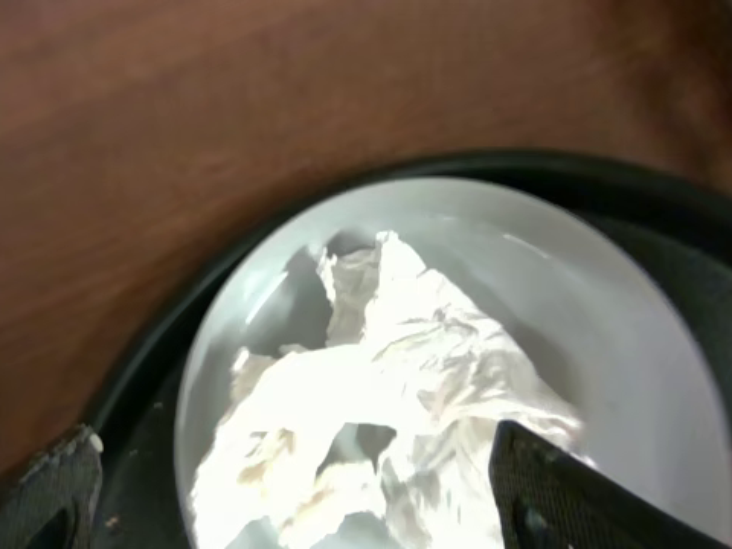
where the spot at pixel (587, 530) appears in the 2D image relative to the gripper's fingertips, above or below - Below.
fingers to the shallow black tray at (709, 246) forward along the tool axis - 11.9 cm.
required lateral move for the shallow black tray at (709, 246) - Right.
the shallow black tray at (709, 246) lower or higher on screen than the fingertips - Higher.
